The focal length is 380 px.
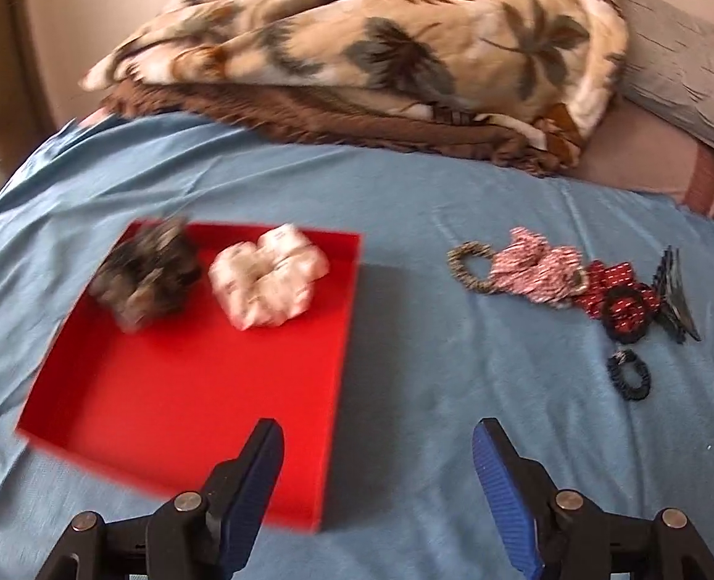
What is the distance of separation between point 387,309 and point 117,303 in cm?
22.2

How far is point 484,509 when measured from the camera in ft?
0.665

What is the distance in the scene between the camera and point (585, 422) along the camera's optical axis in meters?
0.245

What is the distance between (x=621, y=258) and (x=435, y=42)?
348mm

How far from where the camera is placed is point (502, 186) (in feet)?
1.505

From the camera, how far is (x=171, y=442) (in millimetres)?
222

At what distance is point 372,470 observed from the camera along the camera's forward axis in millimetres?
223

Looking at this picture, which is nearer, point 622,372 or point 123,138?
point 622,372

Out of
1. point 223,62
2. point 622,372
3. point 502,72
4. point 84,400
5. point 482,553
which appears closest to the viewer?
point 482,553

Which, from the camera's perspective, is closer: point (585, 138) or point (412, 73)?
point (412, 73)

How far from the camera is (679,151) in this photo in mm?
446

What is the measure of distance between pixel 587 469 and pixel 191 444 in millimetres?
282

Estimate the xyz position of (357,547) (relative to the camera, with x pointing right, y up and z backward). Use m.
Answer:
(-0.002, -0.150, -0.186)

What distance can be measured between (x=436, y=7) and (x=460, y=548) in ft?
1.842

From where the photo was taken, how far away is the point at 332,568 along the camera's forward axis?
6.94 inches

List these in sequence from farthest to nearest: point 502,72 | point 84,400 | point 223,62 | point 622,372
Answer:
point 223,62 > point 502,72 > point 622,372 > point 84,400

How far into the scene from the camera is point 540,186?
0.471 m

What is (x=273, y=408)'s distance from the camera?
24.6 cm

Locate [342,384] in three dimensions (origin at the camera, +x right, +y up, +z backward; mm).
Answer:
(-11, -67, -266)

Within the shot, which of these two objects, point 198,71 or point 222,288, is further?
point 198,71

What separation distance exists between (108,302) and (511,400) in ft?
1.065

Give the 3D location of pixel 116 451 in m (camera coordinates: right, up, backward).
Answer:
(-0.173, -0.108, -0.212)

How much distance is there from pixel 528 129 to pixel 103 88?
831mm
